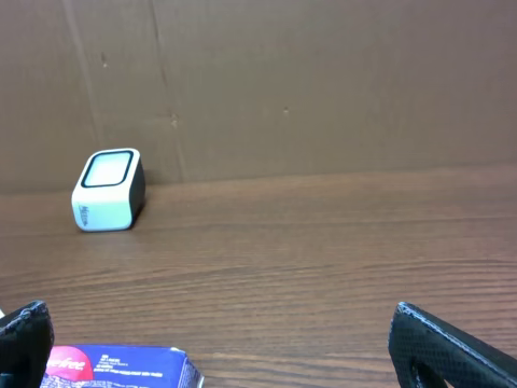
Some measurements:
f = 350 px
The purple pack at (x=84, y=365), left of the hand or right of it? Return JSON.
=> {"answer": "left"}
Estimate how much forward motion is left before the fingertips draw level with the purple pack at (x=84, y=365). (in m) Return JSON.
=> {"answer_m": 0.088}
